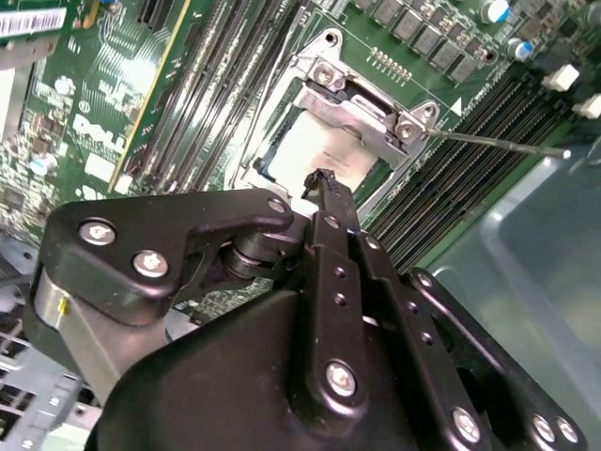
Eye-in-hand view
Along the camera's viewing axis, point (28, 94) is 0.176 m out.
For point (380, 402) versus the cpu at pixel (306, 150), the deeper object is the cpu at pixel (306, 150).
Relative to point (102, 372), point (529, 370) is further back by 0.076 m.
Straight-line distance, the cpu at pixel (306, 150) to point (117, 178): 0.087 m.
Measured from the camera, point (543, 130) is 0.175 m away.
